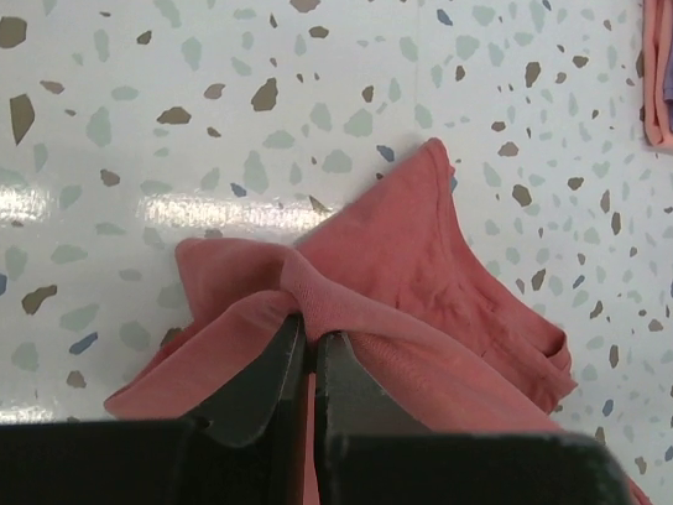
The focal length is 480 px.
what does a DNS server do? translates domain names into IP addresses
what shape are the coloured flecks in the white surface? They're irregular, chip-like blobs of varying outline.
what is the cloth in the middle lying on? It's lying on a white speckled surface, with part of it lifted by the gripper.
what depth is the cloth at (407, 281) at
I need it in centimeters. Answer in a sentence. That's 34.1cm.
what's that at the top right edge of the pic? It looks like folded fabric, pinkish with a bit of purple-blue, partly out of frame.
